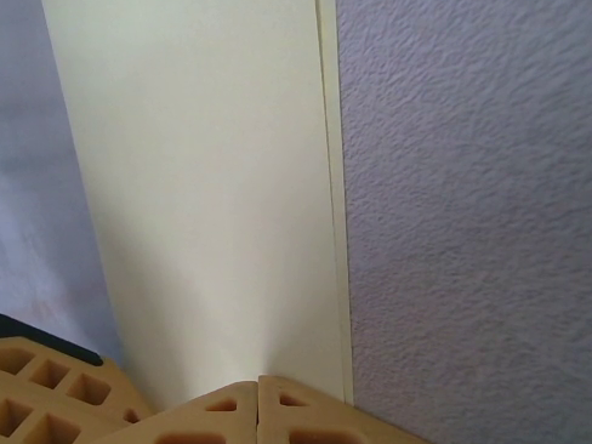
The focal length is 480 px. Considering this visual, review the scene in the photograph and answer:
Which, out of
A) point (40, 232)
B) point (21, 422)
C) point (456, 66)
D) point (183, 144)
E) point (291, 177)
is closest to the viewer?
point (456, 66)

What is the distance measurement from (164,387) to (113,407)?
1.7 cm

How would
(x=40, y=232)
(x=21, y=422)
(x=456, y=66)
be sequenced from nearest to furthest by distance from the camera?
(x=456, y=66) < (x=21, y=422) < (x=40, y=232)

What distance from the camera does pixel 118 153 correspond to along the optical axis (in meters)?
0.118

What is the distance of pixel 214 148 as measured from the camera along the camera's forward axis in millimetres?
86

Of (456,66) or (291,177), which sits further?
(291,177)

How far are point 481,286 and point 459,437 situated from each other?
0.87 inches

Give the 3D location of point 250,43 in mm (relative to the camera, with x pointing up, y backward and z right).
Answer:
(27, -72, -7)

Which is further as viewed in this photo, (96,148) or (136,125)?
(96,148)

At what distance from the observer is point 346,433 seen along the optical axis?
0.072 metres

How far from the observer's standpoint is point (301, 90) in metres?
0.067

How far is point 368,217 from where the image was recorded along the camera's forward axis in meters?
0.065

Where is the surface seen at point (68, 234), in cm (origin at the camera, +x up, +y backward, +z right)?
(-0.5, -16.8, -8.3)

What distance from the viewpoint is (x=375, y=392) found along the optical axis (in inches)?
2.86

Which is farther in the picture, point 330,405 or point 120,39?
point 120,39

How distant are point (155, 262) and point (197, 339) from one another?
0.022 m

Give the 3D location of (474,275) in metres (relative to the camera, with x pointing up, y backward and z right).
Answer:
(-0.006, -0.056, 0.020)

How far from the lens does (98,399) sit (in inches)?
5.25

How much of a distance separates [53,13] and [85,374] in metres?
0.101

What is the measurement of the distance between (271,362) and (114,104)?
70mm

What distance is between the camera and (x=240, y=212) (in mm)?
85

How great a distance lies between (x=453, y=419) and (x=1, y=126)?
215mm

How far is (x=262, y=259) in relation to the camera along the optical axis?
0.084 meters
